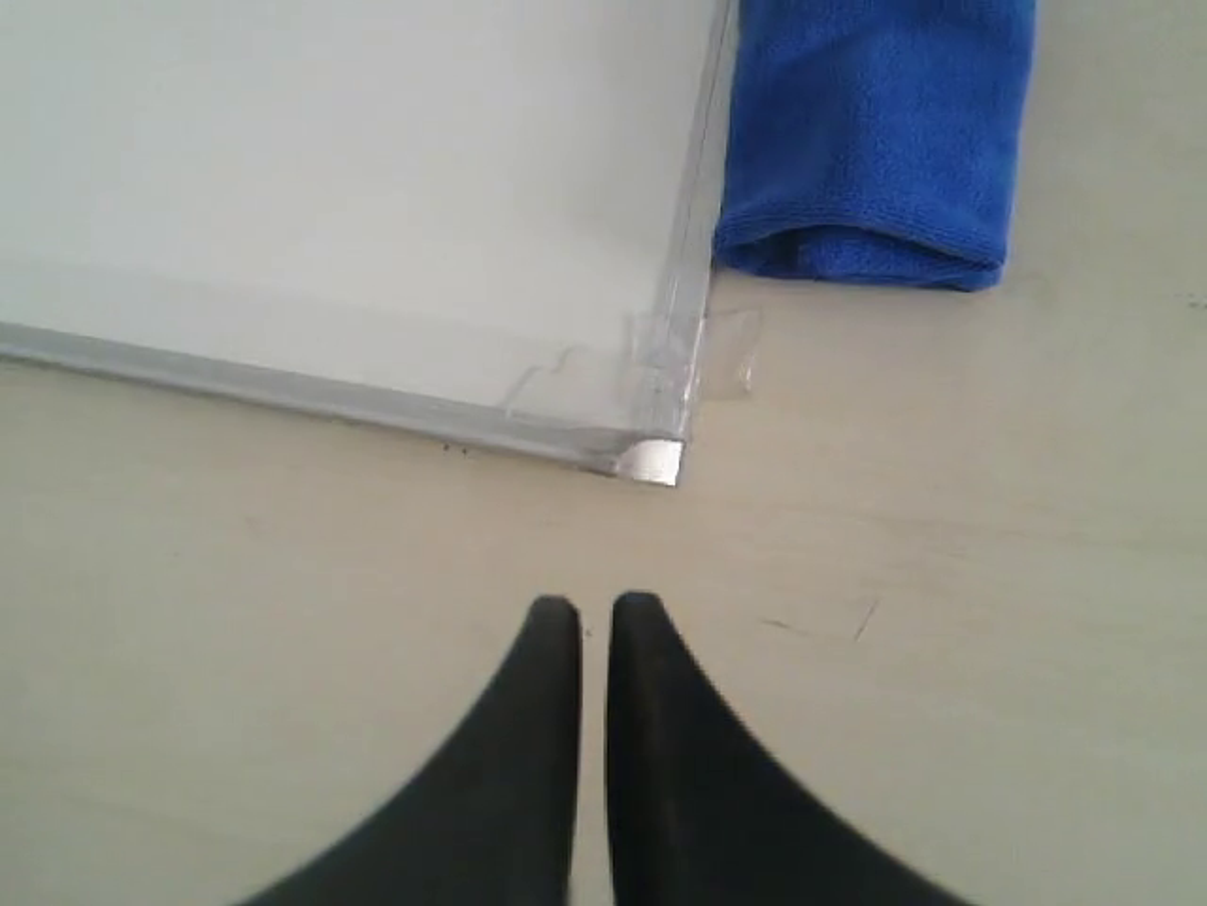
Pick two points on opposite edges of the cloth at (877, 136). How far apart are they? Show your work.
Physical size ≈ 8.0 cm
Edge pixels: (731, 124), (1016, 148)
Size in the image = √((1016 - 731)² + (148 - 124)²) = 286 px
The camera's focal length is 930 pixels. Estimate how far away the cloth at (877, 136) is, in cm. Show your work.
Depth = focal length × physical size / size in the image = 930 × 8.0 / 286 = 26.0 cm
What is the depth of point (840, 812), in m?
0.273
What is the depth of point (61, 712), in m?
0.343
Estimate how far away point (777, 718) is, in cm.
28.0
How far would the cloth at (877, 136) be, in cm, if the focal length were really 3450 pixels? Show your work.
Depth = focal length × physical size / size in the image = 3450 × 8.0 / 286 = 96.5 cm
